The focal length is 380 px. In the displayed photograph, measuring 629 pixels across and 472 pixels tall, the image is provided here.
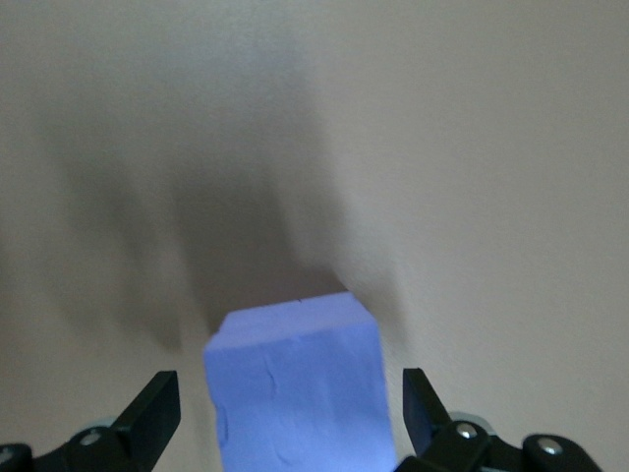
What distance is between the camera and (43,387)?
17.3 cm

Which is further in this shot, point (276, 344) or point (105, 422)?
point (105, 422)

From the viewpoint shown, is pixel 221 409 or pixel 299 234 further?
pixel 299 234

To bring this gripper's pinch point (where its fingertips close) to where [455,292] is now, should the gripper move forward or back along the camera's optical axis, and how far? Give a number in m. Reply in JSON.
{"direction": "forward", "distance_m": 0.026}

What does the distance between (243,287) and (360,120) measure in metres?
0.10

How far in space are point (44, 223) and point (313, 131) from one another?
0.432 ft

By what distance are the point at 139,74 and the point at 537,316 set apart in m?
0.23

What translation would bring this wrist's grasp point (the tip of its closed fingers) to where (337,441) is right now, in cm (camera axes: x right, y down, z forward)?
(1.8, 0.9, -3.6)

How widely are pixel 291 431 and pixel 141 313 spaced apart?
0.09 m

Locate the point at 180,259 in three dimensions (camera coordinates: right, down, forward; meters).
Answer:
(-0.064, 0.010, 0.179)

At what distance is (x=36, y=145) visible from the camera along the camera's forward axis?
6.81 inches

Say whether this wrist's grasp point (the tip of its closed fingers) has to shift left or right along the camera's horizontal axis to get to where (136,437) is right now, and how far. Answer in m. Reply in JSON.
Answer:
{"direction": "left", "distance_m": 0.044}

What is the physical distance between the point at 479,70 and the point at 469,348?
0.14 m

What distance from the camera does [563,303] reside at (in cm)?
19.4

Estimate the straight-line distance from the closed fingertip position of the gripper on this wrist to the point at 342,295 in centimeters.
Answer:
4.3

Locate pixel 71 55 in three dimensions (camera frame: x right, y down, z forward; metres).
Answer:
(-0.113, -0.084, 0.174)

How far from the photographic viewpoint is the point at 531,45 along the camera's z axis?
19.2cm

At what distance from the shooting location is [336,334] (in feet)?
0.42

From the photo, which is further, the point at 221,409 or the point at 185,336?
the point at 185,336

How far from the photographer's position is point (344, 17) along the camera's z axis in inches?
7.27

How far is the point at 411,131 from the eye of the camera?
18.8 centimetres

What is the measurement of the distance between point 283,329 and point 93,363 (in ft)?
0.34

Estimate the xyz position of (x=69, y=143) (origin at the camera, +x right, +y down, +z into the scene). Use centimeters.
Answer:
(-11.4, -4.4, 17.4)

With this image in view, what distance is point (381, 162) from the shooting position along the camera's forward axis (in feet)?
0.61

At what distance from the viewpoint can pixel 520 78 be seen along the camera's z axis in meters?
0.19
